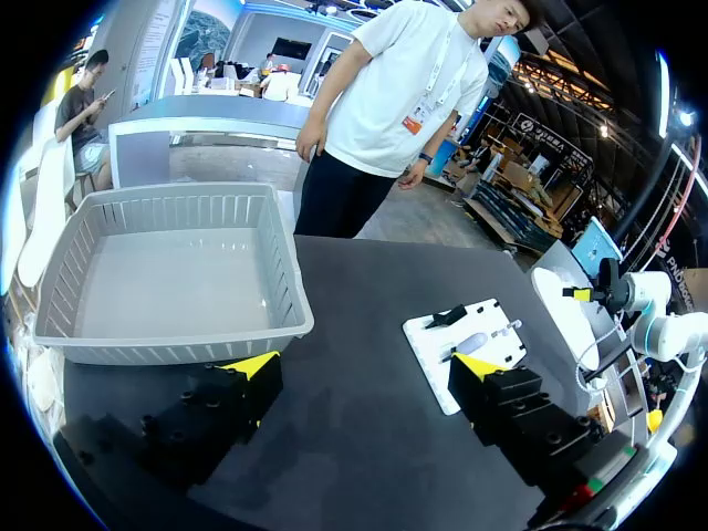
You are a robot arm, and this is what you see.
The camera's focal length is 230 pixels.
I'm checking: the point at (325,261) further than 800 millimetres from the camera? no
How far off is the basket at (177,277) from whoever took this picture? The basket at (177,277) is at a depth of 229 millimetres.
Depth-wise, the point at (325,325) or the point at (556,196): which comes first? Depth-wise, of the point at (325,325) and the point at (556,196), the nearer is the point at (325,325).
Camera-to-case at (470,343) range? The distance between the lens and the case at (470,343) is 290 millimetres.
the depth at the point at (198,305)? In camera coordinates, the point at (198,305) has a depth of 225 millimetres.
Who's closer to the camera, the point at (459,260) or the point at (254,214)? In the depth comparison of the point at (459,260) and the point at (254,214), the closer one is the point at (254,214).
